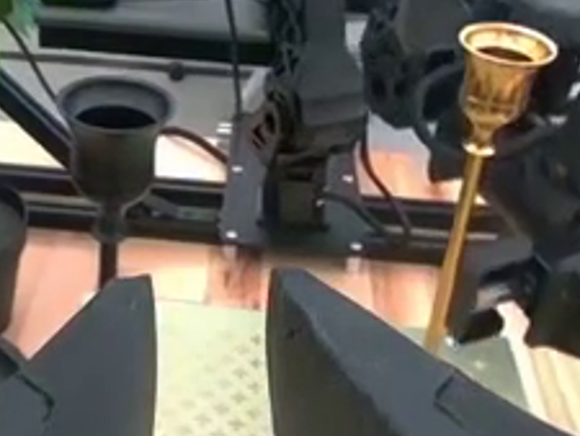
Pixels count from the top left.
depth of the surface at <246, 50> It's about 38.3 inches away.
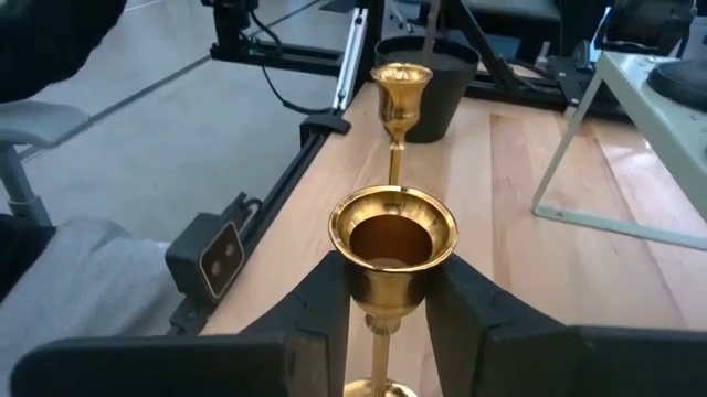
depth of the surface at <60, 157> It's about 69.8 inches away.
